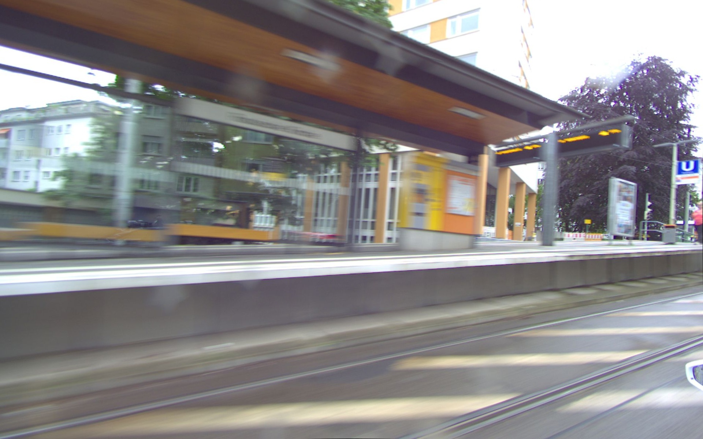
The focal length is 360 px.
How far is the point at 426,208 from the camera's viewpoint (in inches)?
311

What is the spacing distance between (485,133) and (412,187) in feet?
7.75

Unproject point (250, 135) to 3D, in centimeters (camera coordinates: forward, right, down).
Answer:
(1589, -454, -369)

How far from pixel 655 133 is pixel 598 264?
3253cm

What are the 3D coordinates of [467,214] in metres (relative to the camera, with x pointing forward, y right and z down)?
(8.51, 2.67, -0.18)

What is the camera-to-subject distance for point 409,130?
7.96 metres

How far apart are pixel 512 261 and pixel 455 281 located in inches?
64.1

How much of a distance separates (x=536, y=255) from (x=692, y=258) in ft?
28.9

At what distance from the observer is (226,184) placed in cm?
1619

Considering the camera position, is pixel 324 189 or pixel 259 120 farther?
pixel 324 189

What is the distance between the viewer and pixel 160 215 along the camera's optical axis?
5561 millimetres

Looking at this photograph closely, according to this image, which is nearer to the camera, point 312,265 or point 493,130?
point 312,265

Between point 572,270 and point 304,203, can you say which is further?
point 304,203

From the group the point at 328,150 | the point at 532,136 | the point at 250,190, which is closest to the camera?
the point at 532,136

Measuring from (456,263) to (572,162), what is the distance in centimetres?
3671

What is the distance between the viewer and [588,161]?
3515 centimetres

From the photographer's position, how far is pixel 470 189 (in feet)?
27.9

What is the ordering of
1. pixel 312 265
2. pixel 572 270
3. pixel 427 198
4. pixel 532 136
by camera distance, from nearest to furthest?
1. pixel 312 265
2. pixel 427 198
3. pixel 572 270
4. pixel 532 136

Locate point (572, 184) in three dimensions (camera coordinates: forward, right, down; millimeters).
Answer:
(36358, 21989, -3689)

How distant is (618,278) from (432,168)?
541cm

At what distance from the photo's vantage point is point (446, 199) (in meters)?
8.16

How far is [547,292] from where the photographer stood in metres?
6.76

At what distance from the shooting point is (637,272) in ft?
32.7
